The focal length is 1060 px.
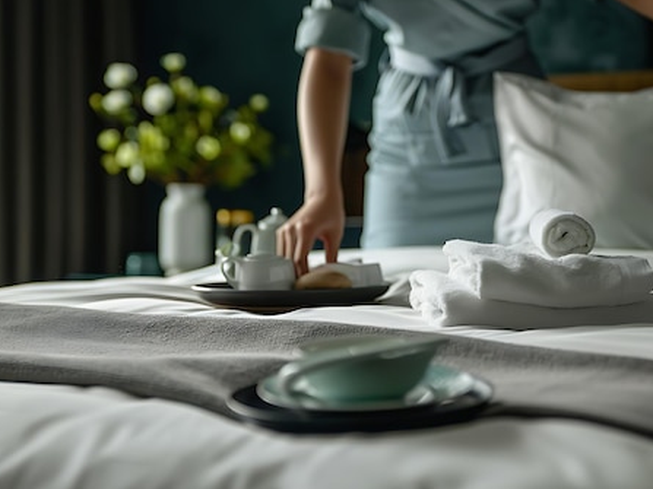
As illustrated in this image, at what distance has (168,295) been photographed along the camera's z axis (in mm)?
1902

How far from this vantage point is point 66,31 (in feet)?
13.8

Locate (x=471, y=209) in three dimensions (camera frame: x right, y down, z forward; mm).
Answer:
(372, -90, 2706)

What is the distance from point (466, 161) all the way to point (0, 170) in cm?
201

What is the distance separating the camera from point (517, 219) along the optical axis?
2.26m

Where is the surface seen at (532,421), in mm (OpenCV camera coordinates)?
(168, 144, 855)

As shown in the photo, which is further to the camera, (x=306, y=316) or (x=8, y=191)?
(x=8, y=191)

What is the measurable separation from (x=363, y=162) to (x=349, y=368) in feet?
9.85

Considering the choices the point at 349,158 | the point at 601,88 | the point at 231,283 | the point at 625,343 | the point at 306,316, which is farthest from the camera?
the point at 349,158

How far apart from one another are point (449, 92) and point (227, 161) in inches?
54.9

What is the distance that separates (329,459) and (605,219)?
1438 mm

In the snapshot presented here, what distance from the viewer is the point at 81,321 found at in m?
1.42

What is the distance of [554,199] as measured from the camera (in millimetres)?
2156

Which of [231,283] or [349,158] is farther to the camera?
[349,158]

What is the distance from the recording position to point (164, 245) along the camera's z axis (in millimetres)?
3829

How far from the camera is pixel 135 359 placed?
1.10 metres

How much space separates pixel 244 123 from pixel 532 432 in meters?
3.33

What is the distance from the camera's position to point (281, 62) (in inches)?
170

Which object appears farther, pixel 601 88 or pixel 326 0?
pixel 601 88

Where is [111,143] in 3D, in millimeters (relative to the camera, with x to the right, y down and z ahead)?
(-785, -369, 3912)

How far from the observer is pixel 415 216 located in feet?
8.98

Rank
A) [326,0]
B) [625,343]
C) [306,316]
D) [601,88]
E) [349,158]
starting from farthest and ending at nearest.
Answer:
[349,158], [601,88], [326,0], [306,316], [625,343]

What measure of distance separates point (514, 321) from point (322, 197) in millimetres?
900
